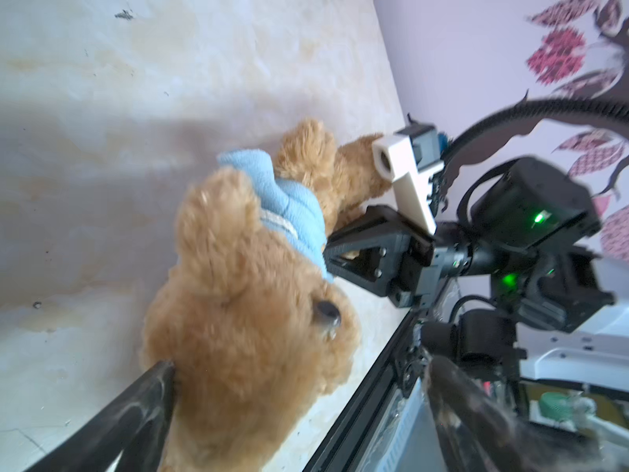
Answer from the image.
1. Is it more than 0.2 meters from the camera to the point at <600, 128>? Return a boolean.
true
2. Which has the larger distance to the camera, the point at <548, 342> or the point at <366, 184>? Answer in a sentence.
Between the point at <548, 342> and the point at <366, 184>, the object deeper in the scene is the point at <548, 342>.
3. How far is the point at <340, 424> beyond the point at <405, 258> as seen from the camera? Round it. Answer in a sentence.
The additional distance from the camera to the point at <340, 424>, beyond the point at <405, 258>, is 0.08 meters.
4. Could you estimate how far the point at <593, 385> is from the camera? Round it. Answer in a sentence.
The point at <593, 385> has a depth from the camera of 0.33 meters.
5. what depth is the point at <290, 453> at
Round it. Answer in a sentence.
In camera coordinates, the point at <290, 453> has a depth of 0.26 meters.
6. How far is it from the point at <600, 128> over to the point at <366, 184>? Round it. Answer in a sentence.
Taking depth into account, the point at <600, 128> and the point at <366, 184> are 0.59 meters apart.
